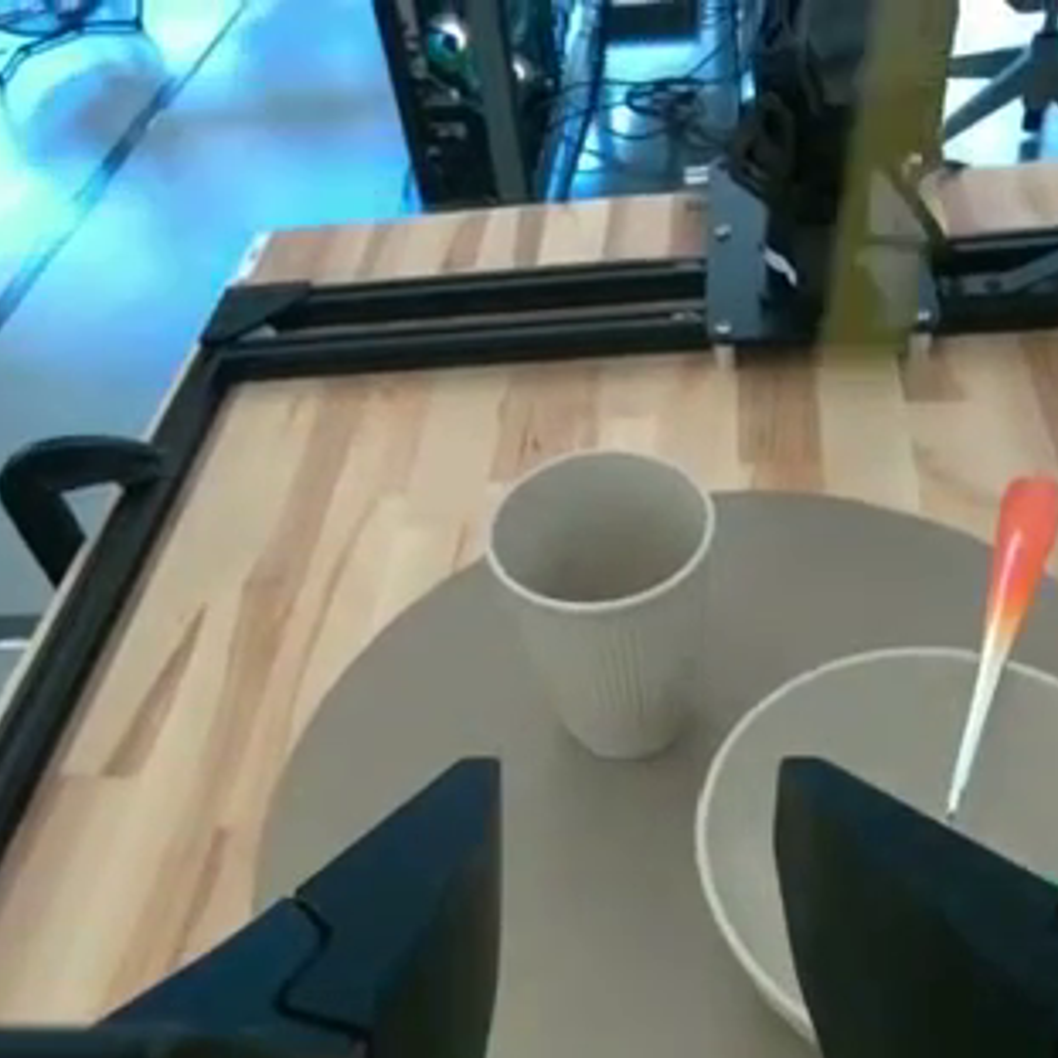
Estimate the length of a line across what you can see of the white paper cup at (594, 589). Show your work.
Physical span ≈ 11.8 cm
Edges: (580, 741), (608, 453)
Apparent span = √((608 − 580)² + (741 − 453)²) = 289 px
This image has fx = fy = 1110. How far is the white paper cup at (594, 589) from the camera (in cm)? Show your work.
Distance from the camera = focal length × physical span / apparent span = 1110 × 11.8 / 289 = 45.3 cm
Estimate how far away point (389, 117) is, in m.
3.047
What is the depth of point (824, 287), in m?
0.609
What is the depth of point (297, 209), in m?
2.769
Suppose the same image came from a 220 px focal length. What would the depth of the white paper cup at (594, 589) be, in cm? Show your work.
Distance from the camera = focal length × physical span / apparent span = 220 × 11.8 / 289 = 9.0 cm
